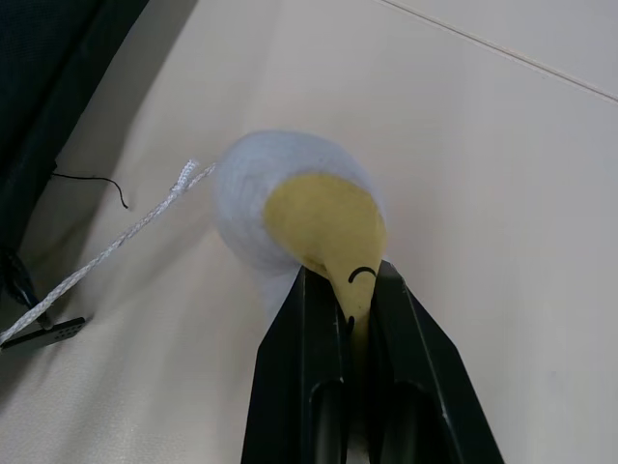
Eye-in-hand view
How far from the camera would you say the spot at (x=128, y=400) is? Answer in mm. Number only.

120

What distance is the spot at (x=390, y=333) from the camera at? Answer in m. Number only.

0.063

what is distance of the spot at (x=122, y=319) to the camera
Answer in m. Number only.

0.125

